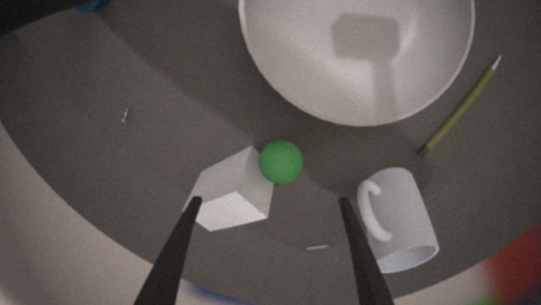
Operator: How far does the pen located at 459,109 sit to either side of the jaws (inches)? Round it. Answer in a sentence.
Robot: The TCP must translate sideways to align with the pen located at 459,109, by 7 inches to the right.
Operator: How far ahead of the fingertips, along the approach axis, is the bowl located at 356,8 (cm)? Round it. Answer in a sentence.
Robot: In the gripper's forward direction, the gap from the tips to the bowl located at 356,8 measures 6 centimetres.
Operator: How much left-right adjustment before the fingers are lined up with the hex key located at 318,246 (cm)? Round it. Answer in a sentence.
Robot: Measured left/right from the fingertips, the hex key located at 318,246 sits 6 centimetres to the right.
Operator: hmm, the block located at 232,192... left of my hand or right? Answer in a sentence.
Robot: Aligning the TCP with the block located at 232,192 requires a shift to the left.
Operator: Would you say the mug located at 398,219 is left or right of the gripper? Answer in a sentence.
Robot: In this image, the mug located at 398,219 sits on the gripper's right.
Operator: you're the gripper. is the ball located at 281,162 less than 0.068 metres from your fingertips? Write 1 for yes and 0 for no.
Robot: 1
